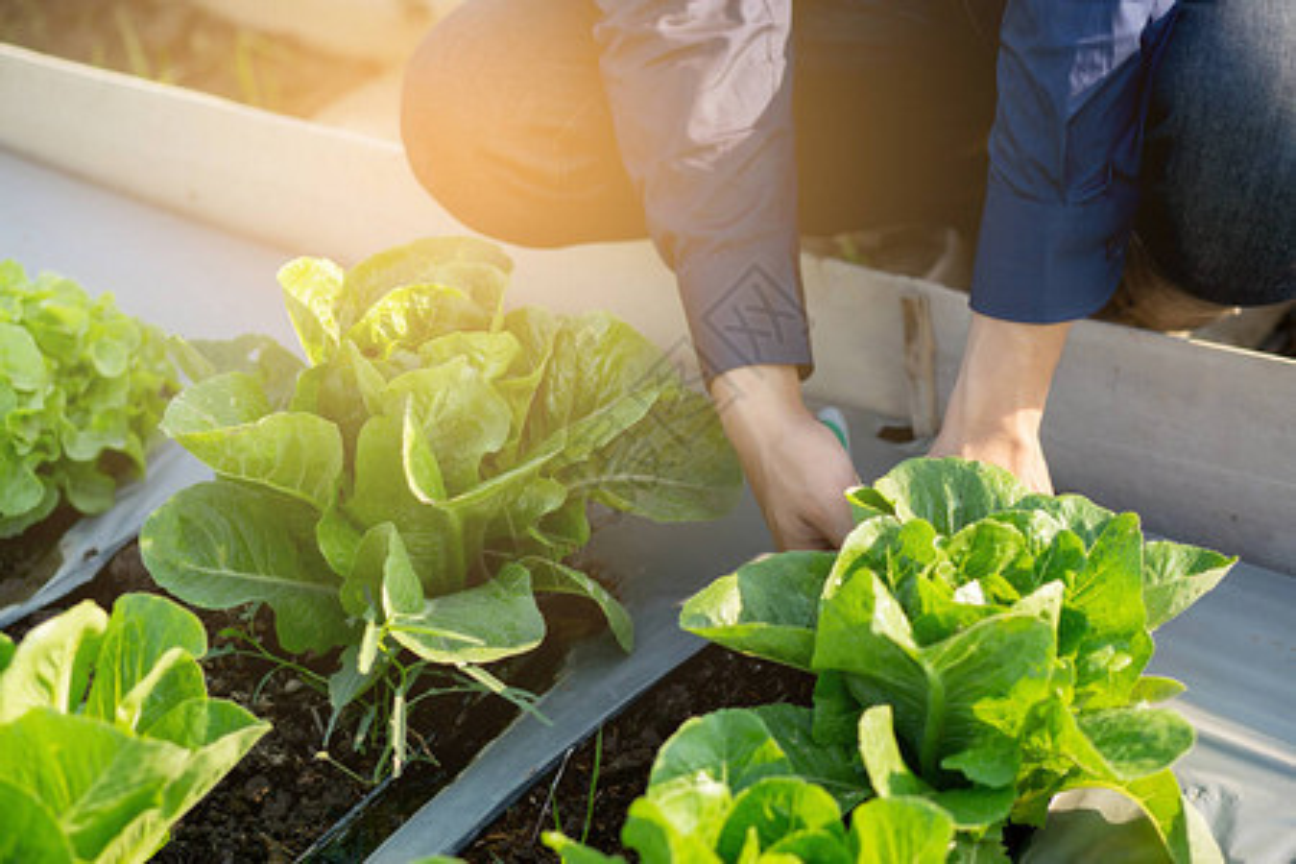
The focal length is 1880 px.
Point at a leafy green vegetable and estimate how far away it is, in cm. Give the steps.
Pixel: (424, 459)
Edges: (148, 522), (712, 413)
Apparent span = sqrt((712 - 148)^2 + (522 - 413)^2) = 574 px
True span ≈ 30.0 cm
Depth = focal length * true span / apparent span = 1880 * 30.0 / 574 = 98.3 cm
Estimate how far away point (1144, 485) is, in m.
1.14
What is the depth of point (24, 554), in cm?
114.1
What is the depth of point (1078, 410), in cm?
115.1
